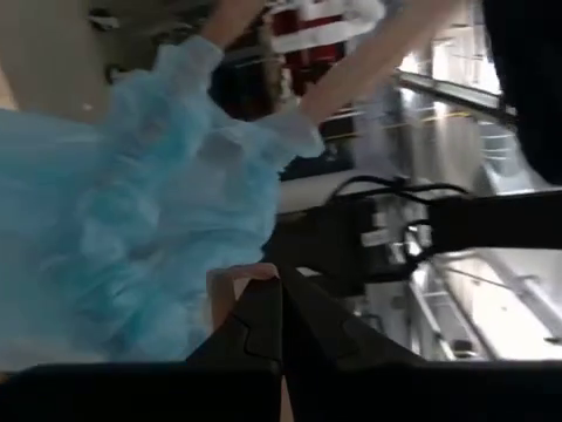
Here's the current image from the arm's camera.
**Question:** the spot at pixel (411, 123) further than 9.7 m from cam
**Answer:** no

**Question:** the spot at pixel (492, 181) further than 2 m from cam
**Answer:** yes

**Question:** the spot at pixel (477, 171) further than 8 m from cam
**Answer:** no

**Question:** the spot at pixel (445, 208) further than 0.1 m from cam
**Answer:** yes

**Question:** the spot at pixel (539, 300) further than 8.4 m from cam
**Answer:** no

**Question:** the spot at pixel (245, 65) further than 6 m from cam
**Answer:** no

**Question:** Report the depth value at the spot at pixel (63, 31). Roughly is fine.
**Answer:** 1.8 m

